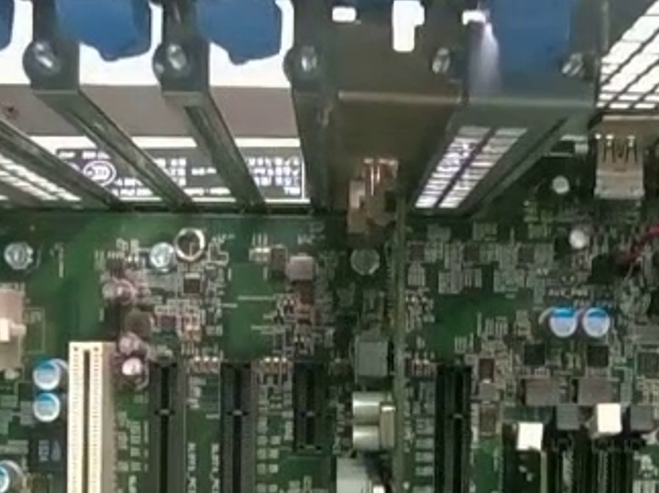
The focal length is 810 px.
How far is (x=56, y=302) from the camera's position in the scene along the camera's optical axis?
23.3 cm

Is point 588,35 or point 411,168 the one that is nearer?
point 588,35

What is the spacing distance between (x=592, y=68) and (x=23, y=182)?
136 millimetres

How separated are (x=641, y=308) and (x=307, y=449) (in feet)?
0.34

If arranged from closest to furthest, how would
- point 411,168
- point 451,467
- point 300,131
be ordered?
point 300,131 < point 411,168 < point 451,467

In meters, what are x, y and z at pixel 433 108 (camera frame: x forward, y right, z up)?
(0.132, 0.017, 0.022)

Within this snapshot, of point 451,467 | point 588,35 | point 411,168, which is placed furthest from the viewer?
point 451,467

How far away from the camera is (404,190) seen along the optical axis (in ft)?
0.64

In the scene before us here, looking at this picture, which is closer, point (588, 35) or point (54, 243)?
point (588, 35)

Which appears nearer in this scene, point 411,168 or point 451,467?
point 411,168

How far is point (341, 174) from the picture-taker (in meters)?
0.18

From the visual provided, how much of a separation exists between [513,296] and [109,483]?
127mm

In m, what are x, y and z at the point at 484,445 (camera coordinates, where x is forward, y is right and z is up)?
(0.226, 0.045, -0.057)

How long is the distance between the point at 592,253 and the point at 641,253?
0.54 inches

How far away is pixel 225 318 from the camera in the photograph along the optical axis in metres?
0.23

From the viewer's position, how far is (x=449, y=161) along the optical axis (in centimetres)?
16.8

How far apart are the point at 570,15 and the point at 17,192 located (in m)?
0.15

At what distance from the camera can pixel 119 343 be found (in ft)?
0.74

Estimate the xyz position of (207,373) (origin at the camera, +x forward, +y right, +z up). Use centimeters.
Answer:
(23.0, -3.5, -3.7)

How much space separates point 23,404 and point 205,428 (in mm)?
53

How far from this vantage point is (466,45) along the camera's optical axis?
0.418 ft

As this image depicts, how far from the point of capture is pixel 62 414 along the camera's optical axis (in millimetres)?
225

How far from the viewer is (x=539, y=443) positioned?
20.8 centimetres
